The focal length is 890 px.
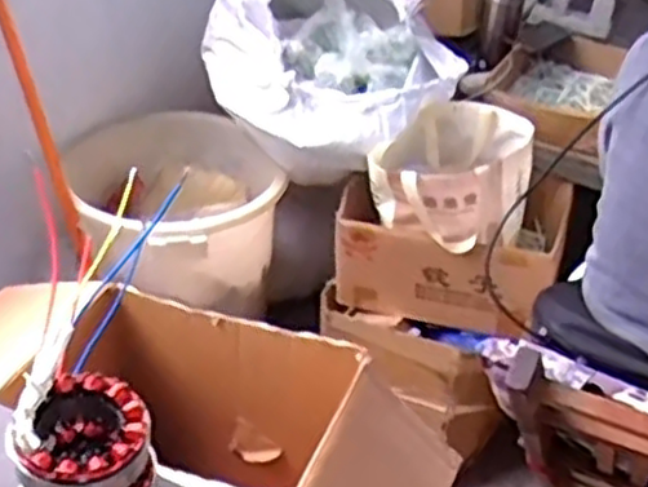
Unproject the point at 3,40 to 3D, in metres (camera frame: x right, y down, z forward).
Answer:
(-0.515, -0.326, 1.436)

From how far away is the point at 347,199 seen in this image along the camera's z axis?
4.874ft

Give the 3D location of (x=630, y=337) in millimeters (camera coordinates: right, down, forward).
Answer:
(390, 120, 1123)

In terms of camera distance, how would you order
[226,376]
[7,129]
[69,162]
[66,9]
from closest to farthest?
[226,376] < [7,129] < [66,9] < [69,162]

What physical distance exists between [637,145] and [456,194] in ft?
1.284

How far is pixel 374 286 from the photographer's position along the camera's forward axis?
1.512 metres

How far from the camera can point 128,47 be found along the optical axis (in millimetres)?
1779

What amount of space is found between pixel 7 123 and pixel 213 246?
1.305 ft

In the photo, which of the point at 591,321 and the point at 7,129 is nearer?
the point at 591,321

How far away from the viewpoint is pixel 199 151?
1795mm

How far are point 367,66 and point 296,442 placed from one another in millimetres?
660

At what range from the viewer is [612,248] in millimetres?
1111

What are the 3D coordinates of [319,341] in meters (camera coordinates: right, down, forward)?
(-0.006, 0.132, 1.196)

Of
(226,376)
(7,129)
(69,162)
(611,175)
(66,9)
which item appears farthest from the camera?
(69,162)

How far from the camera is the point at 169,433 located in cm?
135.7

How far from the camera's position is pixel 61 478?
55.5 cm

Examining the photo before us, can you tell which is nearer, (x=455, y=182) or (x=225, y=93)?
(x=455, y=182)

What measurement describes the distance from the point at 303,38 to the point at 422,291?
1.630 feet

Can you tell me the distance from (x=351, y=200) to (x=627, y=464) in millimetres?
602

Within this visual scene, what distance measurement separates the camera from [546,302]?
120.0cm

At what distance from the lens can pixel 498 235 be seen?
4.814ft

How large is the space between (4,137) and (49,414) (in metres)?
0.974
